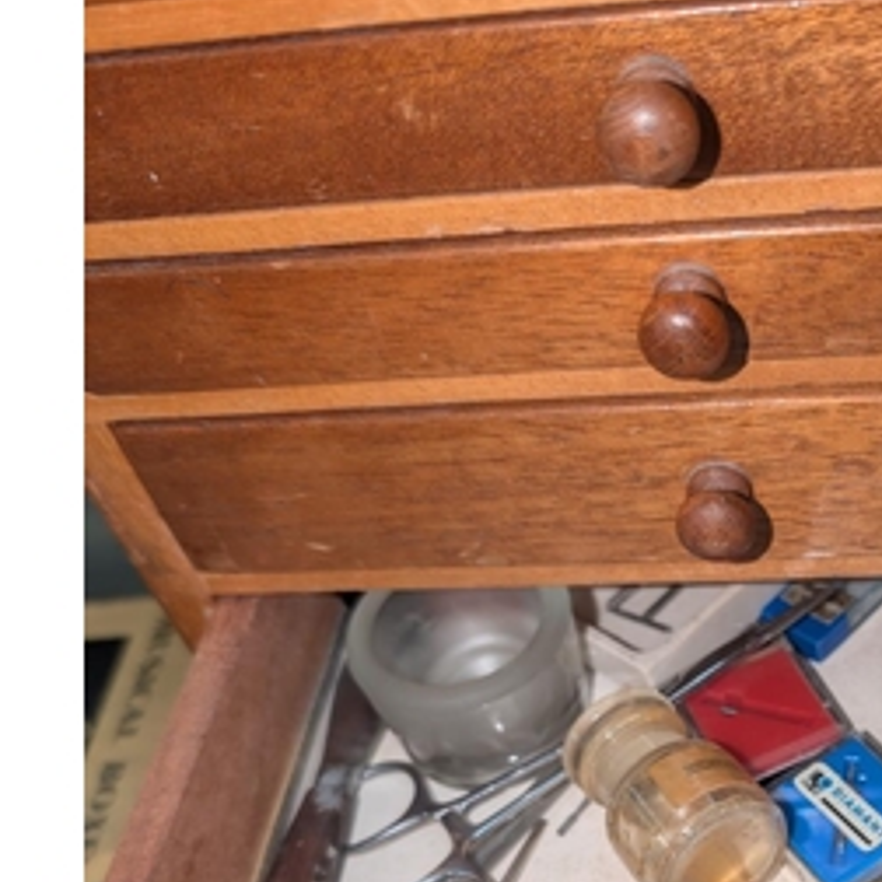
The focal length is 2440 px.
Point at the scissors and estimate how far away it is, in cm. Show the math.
Pixel: (551, 754)
Edge pixels: (341, 848), (841, 589)
Size in pixels = sqrt((841 - 341)**2 + (848 - 589)**2) = 563 px
True size ~ 11.9 cm
Depth = focal length * true size / size in pixels = 2440 * 11.9 / 563 = 51.6 cm
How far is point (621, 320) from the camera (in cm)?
43.3
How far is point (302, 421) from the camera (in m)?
0.457
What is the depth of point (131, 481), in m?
0.479
